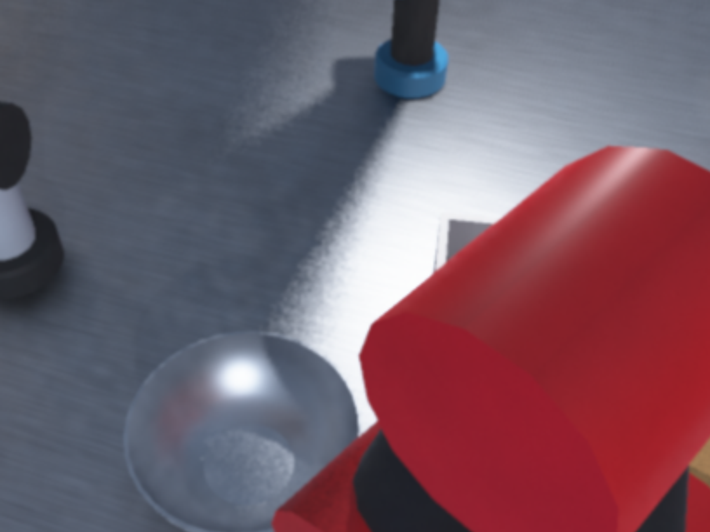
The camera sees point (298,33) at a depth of 109.2 cm.
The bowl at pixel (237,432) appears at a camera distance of 69.1 cm.
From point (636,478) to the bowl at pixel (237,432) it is 49.0 cm.
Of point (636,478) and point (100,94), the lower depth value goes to point (636,478).
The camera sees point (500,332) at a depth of 24.0 cm.
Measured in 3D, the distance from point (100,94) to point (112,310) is 33.5 cm.
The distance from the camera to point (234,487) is 65.8 cm.
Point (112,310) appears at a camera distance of 77.8 cm.
